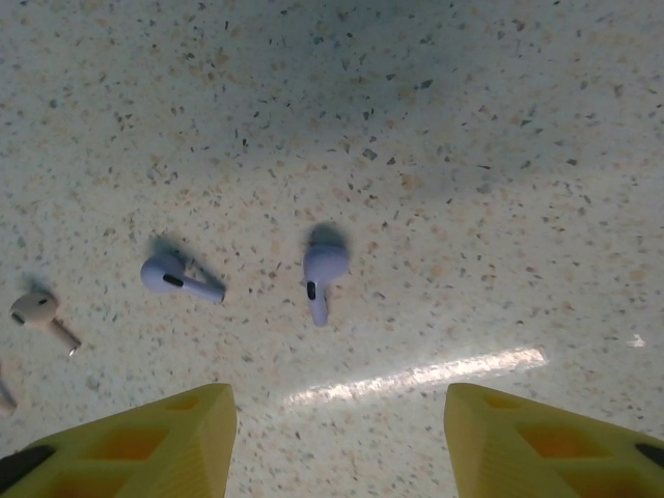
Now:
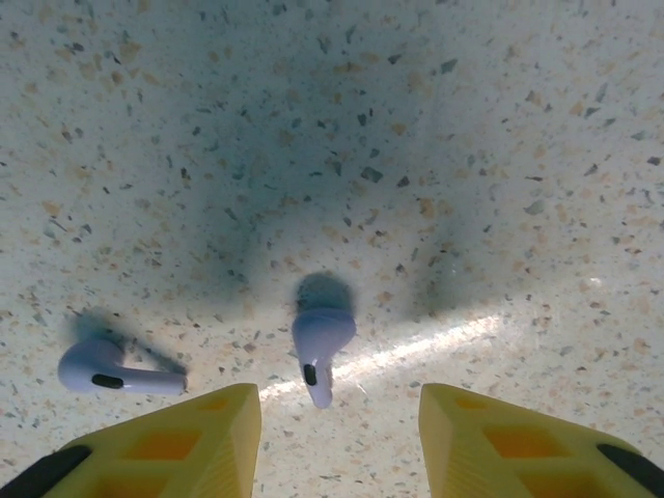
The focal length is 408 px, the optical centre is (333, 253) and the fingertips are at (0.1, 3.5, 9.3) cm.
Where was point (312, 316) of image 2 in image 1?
[318, 249]
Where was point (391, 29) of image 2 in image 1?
[389, 57]
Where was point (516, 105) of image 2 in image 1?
[472, 113]
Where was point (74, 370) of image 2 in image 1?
[151, 270]
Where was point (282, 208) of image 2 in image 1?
[307, 171]
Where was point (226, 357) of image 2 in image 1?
[255, 281]
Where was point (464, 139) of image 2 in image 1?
[435, 135]
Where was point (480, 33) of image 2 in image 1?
[449, 64]
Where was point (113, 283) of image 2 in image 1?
[186, 216]
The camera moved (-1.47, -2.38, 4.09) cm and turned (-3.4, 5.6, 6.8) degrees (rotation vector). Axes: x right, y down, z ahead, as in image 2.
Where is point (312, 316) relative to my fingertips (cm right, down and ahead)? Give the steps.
Same point in image 1: (318, 249)
Lens distortion: small
With the camera's turn undone = (318, 249) rotated by (3.4, -5.6, -6.8) degrees = (276, 229)
Parallax in y = 229 - 316 = -87 px
Pixels from centre = 229 - 253 = -24 px
Depth = (focal length × move down - pixels from centre × move ahead) / parallax = (408 × (-2.38) - (-24) × 4.09) / (-87) = (-971.04 - (-98.16)) / (-87) = -872.88 / (-87) = 10.0 cm
Right of the camera = (x - centre x) × depth / focal length = (312 - 333) × 10.0 / 408 = -0.5 cm
Down from the camera = (y - centre y) × depth / focal length = (316 - 253) × 10.0 / 408 = 1.5 cm
Offset = (right, down, depth) - fingertips = (-0.5, 1.5, 10.0) - (0.1, 3.5, 9.3) = (-0.6, -2.0, 0.7) cm
If I closed now, would that point be between the fingertips? maybe
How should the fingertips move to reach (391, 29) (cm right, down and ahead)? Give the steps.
Same point in image 1: (389, 57)
Lens distortion: small
With the camera's turn undone = (389, 57) rotated by (3.4, -5.6, -6.8) degrees = (324, 25)
Parallax in x = 324 - 391 = -67 px
Pixels from centre = 324 - 333 = -9 px
Depth = (focal length × move right - pixels from centre × move ahead) / parallax = (408 × (-1.47) - (-9) × 4.09) / (-67) = (-599.76 - (-36.81)) / (-67) = -562.95 / (-67) = 8.4 cm
Right of the camera = (x - centre x) × depth / focal length = (391 - 333) × 8.4 / 408 = 1.2 cm
Down from the camera = (y - centre y) × depth / focal length = (29 - 253) × 8.4 / 408 = -4.6 cm
Offset = (right, down, depth) - fingertips = (1.2, -4.6, 8.4) - (0.1, 3.5, 9.3) = (1.1, -8.1, -0.9) cm
If I closed now, would that point be between the fingertips? no
